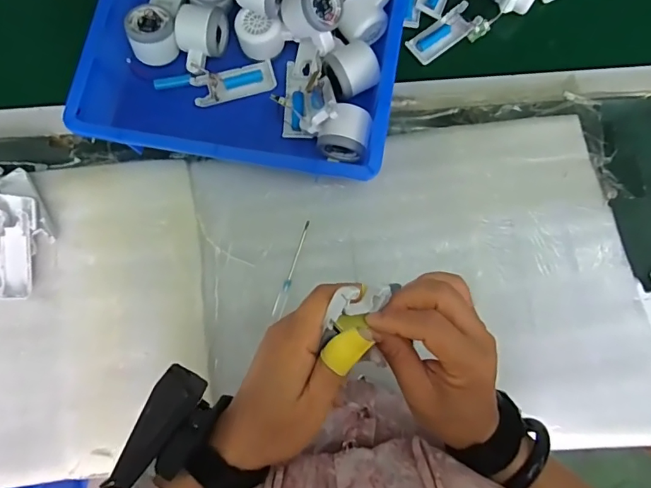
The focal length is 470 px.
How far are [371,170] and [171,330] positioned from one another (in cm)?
29.6

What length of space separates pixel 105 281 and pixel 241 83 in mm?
292

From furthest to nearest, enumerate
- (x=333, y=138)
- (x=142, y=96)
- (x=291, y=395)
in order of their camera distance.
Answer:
(x=142, y=96) → (x=333, y=138) → (x=291, y=395)

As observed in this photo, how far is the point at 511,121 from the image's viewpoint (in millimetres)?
581

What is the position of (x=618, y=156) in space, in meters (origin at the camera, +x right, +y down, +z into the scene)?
(0.367, -0.113, 0.581)

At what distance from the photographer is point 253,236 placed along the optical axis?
1.894ft

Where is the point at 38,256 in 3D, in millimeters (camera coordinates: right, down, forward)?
(-341, 12, 563)

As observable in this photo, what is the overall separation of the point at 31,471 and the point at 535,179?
66.7cm

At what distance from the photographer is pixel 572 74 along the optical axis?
0.591m

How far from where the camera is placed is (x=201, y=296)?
0.564m

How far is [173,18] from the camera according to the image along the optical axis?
1.813ft

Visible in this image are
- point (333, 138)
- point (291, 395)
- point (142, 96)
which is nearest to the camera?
point (291, 395)

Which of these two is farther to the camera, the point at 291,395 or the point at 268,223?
the point at 268,223

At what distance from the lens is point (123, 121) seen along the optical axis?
0.592 meters

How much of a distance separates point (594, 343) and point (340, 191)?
0.340 metres

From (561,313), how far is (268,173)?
386mm

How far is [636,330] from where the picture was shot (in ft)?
1.776

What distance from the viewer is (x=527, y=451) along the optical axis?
33.5cm

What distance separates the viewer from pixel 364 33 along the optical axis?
1.831 feet

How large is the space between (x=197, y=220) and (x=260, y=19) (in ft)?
0.847

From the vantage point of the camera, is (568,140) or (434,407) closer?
(434,407)

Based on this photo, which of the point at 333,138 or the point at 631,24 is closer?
the point at 333,138

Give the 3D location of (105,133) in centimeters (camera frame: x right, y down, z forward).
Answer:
(-24.9, -12.7, 52.1)
